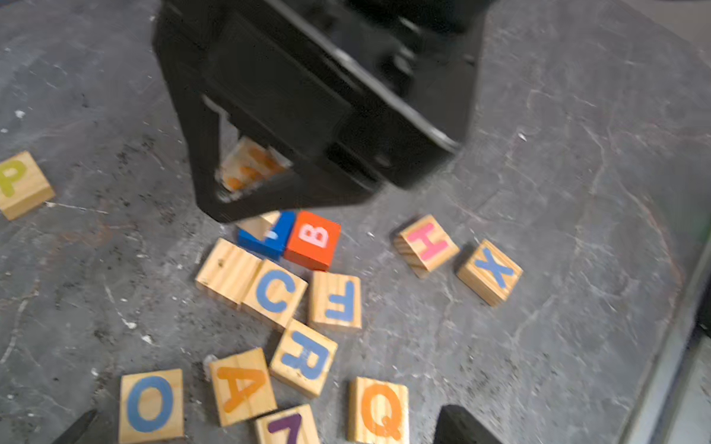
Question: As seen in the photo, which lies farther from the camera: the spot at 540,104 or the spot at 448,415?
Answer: the spot at 540,104

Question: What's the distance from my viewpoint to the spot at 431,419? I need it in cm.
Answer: 24.4 centimeters

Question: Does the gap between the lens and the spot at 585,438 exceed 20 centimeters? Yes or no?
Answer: yes

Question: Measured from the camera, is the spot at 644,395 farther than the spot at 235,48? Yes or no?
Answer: yes

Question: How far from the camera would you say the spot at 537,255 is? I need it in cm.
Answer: 32.6 centimeters

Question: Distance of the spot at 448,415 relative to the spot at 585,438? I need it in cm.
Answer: 22.0 centimeters

